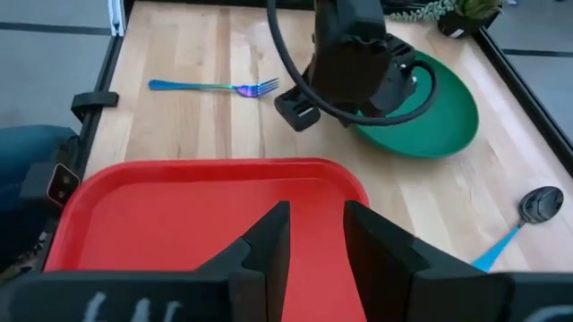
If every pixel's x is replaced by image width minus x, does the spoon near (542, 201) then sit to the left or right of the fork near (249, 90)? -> Left.
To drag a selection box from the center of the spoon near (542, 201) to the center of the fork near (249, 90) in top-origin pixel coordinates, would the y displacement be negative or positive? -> Negative.
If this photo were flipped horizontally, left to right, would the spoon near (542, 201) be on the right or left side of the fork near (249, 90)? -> Left.
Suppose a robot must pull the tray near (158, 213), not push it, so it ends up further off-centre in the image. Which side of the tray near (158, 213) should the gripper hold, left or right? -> Left.
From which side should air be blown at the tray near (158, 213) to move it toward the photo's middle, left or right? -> Left.
